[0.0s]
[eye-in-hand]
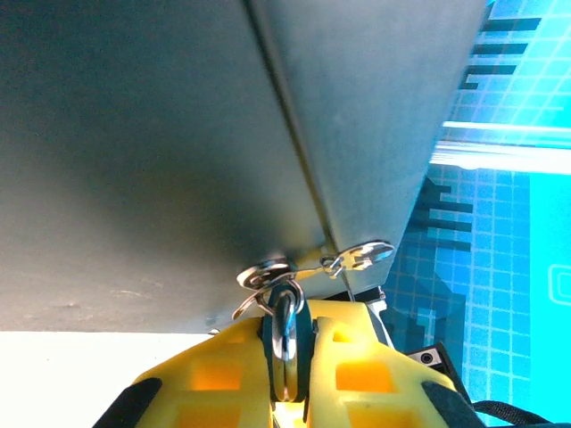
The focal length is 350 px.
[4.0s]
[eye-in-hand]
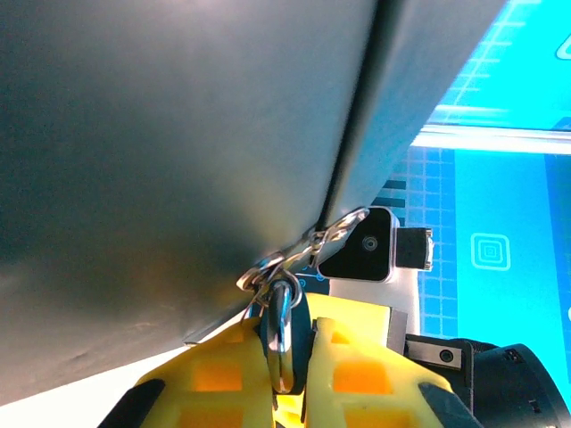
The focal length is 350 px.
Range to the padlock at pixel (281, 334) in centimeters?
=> 7.4 cm.
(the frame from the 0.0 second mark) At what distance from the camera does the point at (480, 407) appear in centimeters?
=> 19.9 cm.
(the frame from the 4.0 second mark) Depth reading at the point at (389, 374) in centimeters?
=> 6.5 cm.
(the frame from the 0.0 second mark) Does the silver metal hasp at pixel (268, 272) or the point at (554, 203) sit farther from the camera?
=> The point at (554, 203).
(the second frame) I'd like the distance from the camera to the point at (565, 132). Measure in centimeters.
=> 74.0 cm.
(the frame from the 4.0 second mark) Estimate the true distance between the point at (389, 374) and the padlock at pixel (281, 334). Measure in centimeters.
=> 2.3 cm.
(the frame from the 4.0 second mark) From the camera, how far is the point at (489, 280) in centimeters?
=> 70.0 cm.
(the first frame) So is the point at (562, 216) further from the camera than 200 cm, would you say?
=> No.
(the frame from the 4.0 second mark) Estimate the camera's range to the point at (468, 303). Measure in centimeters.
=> 69.0 cm.
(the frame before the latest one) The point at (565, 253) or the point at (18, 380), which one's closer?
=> The point at (18, 380).
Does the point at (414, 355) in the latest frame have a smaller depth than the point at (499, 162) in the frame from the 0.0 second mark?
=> Yes.
